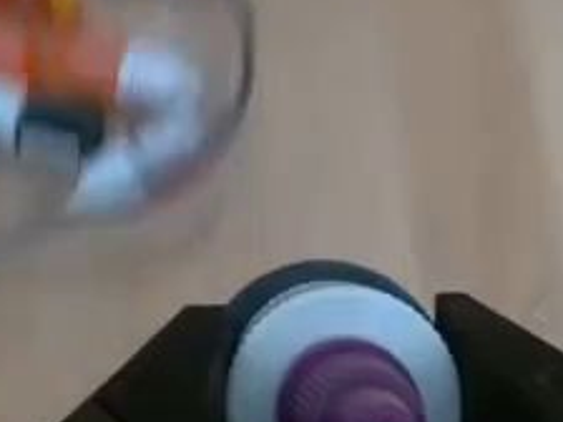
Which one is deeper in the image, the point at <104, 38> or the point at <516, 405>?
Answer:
the point at <104, 38>
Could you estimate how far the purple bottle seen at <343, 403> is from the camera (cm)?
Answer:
approx. 8.8 centimetres
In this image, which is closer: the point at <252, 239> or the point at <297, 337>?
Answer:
the point at <297, 337>
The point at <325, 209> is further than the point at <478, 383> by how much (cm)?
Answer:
approx. 17.8 centimetres
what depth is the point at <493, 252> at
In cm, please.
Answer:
approx. 26.1 centimetres
